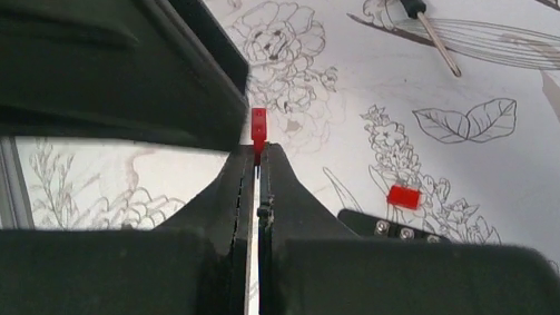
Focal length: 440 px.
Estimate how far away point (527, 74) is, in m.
0.301
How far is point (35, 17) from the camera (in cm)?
9.0
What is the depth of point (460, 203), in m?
0.270
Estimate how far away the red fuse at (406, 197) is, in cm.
26.4
